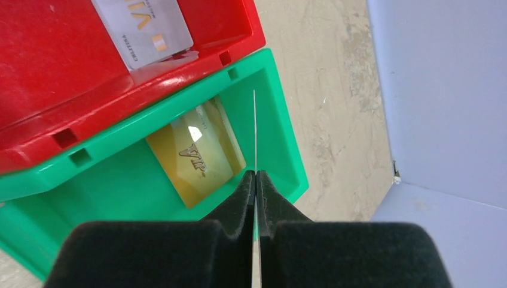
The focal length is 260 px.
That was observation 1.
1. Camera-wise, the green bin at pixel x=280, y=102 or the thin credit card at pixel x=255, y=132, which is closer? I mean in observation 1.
the green bin
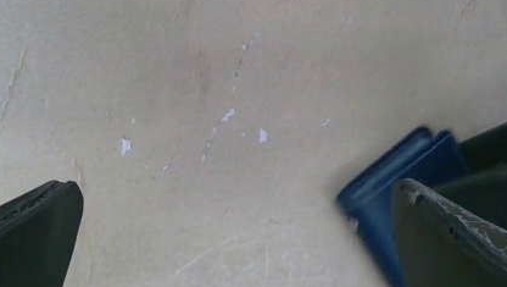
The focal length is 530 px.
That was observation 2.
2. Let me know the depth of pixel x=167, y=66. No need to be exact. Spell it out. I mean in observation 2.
twenty-six centimetres
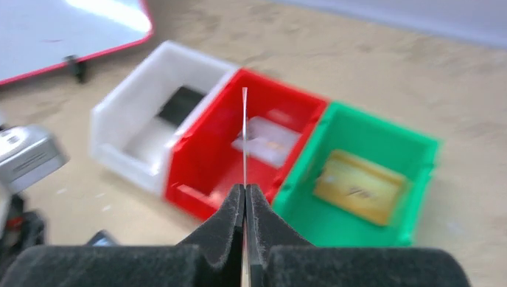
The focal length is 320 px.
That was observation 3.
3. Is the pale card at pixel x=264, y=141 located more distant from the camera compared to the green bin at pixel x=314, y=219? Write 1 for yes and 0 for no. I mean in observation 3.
1
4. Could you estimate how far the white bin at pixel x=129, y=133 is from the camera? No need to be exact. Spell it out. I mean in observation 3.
forty-three centimetres
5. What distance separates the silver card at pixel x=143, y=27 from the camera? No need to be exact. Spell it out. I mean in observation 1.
nineteen centimetres
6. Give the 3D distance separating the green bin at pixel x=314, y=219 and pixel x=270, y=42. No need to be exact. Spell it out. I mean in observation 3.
thirty-two centimetres
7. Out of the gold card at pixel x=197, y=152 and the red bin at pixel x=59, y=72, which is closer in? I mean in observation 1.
the red bin
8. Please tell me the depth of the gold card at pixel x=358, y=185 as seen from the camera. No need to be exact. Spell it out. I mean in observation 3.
thirty-eight centimetres
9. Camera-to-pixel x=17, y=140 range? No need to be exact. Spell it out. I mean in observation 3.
twenty centimetres
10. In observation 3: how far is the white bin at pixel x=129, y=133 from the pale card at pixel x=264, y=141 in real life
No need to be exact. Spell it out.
eighteen centimetres
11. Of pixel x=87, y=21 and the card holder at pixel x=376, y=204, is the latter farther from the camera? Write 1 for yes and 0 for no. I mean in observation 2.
1
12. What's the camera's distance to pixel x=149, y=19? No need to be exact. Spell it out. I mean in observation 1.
nineteen centimetres
